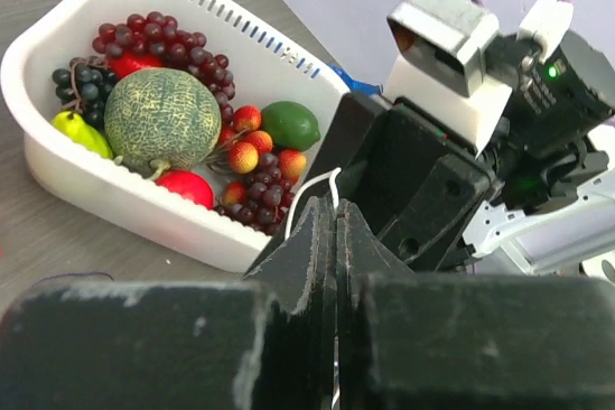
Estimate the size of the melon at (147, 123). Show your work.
Real span ≈ 11.6 cm
Opposite edges: (106, 135), (217, 105)
Span in pixels = √((217 − 106)² + (135 − 105)²) = 115 px
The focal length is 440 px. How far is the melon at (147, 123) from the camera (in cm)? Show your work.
Depth = focal length × real span / span in pixels = 440 × 11.6 / 115 = 44.4 cm
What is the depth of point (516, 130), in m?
0.26
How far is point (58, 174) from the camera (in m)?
0.39
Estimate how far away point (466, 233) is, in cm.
56.5
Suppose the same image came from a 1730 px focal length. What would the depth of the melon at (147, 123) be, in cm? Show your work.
Depth = focal length × real span / span in pixels = 1730 × 11.6 / 115 = 174.5 cm
